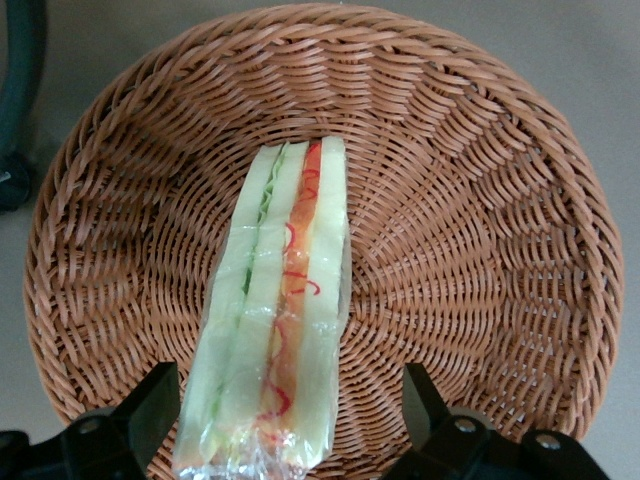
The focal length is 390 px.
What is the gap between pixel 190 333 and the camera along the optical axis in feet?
0.780

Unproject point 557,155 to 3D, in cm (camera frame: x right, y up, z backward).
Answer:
(10.3, 3.9, -16.9)

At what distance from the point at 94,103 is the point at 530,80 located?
0.227 meters

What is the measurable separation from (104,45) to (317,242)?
0.589 ft

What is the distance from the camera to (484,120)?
182 millimetres

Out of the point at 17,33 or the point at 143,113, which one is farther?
the point at 17,33

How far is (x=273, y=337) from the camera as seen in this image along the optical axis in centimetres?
13.6

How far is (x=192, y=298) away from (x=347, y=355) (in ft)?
0.327

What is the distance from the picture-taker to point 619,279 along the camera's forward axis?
179 mm

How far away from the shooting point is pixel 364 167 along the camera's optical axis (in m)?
0.215

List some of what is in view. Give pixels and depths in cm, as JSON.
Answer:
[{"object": "basket", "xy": [480, 251], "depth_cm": 22.0}, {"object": "sandwich", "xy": [276, 309], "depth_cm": 14.2}]

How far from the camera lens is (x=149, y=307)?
0.237 meters

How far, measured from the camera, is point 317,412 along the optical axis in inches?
4.94

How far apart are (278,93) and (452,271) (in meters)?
0.136

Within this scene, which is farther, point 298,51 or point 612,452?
point 612,452

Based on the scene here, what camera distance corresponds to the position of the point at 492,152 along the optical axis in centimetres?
19.1

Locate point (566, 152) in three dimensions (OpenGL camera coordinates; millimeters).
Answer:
(109, 41, -172)

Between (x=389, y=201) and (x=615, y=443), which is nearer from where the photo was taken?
(x=389, y=201)
